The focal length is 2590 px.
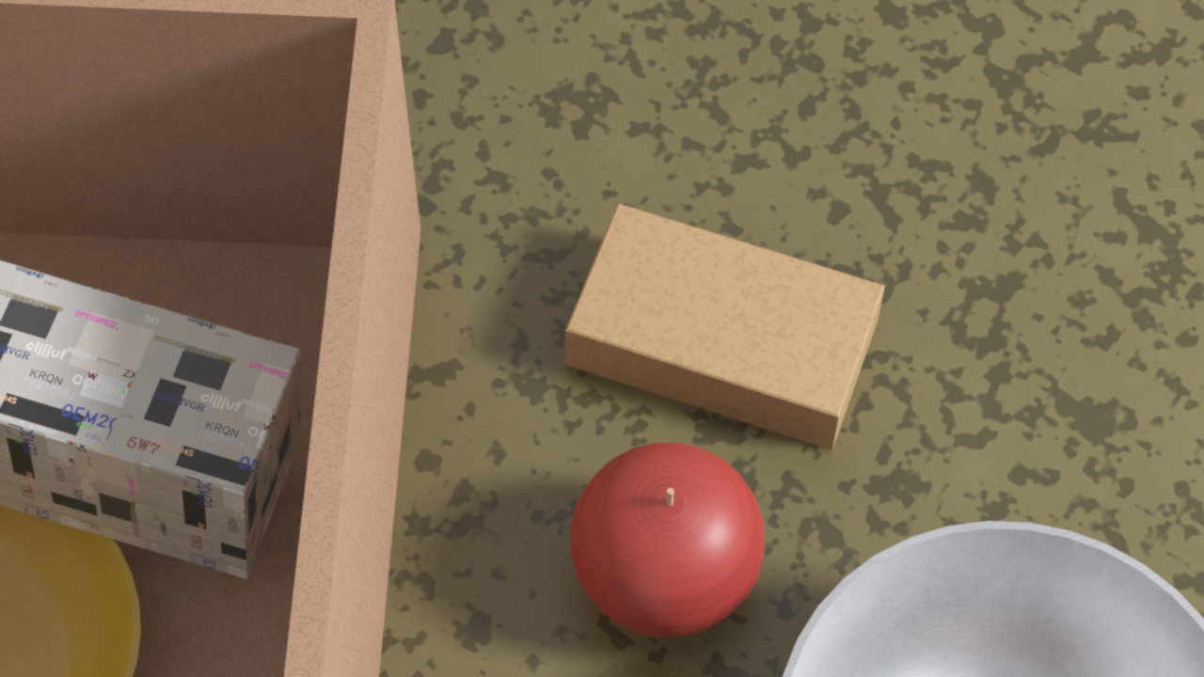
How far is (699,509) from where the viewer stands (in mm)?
951

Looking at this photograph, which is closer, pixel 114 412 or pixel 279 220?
pixel 114 412

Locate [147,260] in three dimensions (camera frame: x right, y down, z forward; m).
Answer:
(-0.188, -0.032, 1.072)

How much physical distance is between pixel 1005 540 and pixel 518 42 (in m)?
0.32

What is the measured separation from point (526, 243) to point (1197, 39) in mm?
309

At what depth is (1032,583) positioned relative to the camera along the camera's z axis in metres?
0.97

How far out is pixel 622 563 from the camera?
0.95m

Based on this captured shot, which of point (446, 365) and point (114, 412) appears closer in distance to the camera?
point (114, 412)

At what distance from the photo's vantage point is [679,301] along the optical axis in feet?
3.39

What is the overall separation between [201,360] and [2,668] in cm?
15.1

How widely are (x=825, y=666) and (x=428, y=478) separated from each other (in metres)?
0.18

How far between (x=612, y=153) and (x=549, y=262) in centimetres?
5.9

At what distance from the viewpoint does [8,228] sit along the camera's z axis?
3.528ft

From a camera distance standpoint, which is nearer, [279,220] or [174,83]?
[174,83]

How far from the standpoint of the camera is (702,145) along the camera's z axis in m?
1.10

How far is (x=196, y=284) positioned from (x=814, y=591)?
28.3 centimetres

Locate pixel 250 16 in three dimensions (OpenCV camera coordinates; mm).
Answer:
(-126, -116, 930)

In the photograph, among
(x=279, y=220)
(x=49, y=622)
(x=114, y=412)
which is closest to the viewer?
(x=114, y=412)

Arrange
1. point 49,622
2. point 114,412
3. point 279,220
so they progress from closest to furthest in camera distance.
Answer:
point 114,412 < point 49,622 < point 279,220

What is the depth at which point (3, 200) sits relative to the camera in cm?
105.5

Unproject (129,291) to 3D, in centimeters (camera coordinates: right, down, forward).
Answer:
(-19.4, -2.0, 106.6)

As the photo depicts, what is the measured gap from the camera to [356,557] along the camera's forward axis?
0.89 metres

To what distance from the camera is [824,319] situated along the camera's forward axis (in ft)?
3.37
